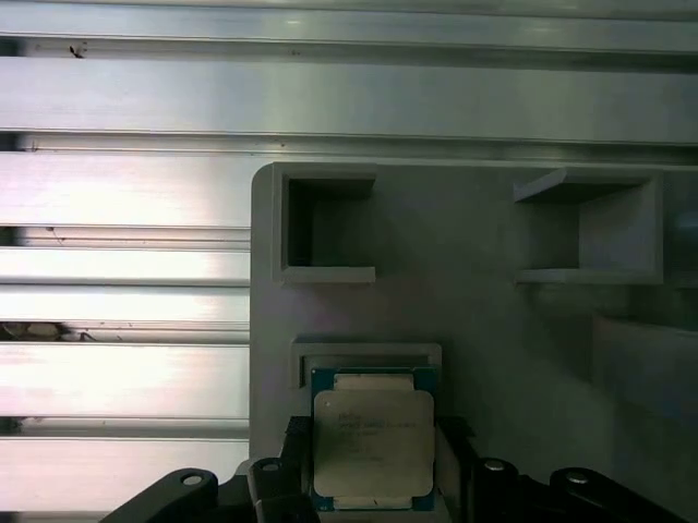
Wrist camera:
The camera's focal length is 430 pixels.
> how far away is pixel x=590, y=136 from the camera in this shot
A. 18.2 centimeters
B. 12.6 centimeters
A
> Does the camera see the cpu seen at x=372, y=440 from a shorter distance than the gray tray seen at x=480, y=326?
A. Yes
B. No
A
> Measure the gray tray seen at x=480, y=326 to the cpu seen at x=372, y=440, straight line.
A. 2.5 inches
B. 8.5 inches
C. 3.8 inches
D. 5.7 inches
A
